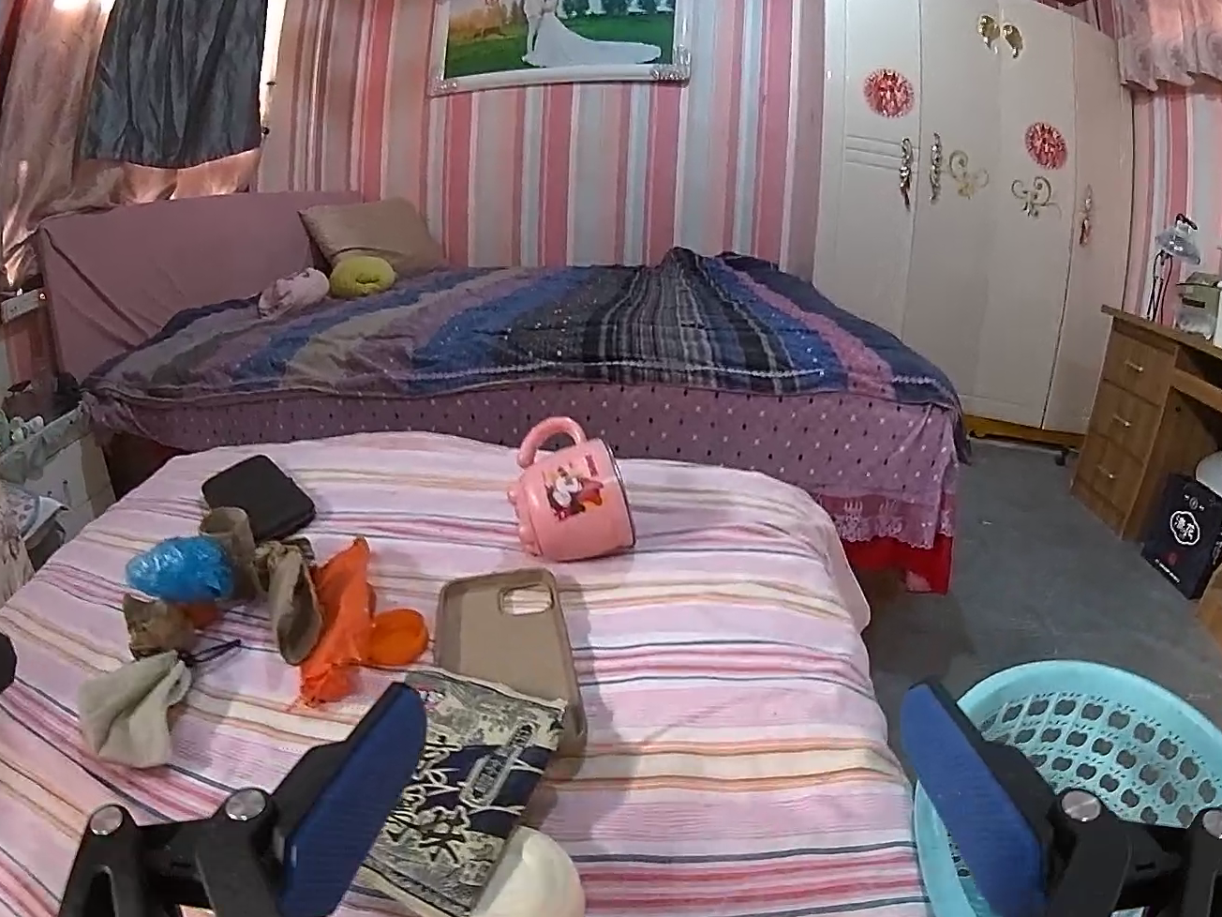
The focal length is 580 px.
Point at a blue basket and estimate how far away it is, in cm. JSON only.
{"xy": [1104, 729], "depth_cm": 27.9}
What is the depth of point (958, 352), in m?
2.12
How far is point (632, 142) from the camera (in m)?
2.34
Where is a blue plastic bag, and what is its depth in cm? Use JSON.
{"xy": [182, 569], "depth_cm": 25.5}
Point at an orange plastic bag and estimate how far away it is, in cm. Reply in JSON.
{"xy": [354, 637], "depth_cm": 27.1}
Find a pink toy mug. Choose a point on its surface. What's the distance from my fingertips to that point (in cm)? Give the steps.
Where the fingertips would meet: pixel (665, 673), depth ~ 12.9 cm
Pink toy mug: pixel (567, 497), depth ~ 35.9 cm
Ahead = object depth - fingertip depth = 35.9 - 12.9 = 23.0 cm
Right of the fingertips ~ -5.9 cm
Down from the fingertips ~ -4.7 cm
Straight-line distance = sqrt(ahead**2 + right**2 + down**2) = sqrt(23.0**2 + (-5.9)**2 + (-4.7)**2) = 24.2 cm
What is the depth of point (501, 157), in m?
2.38
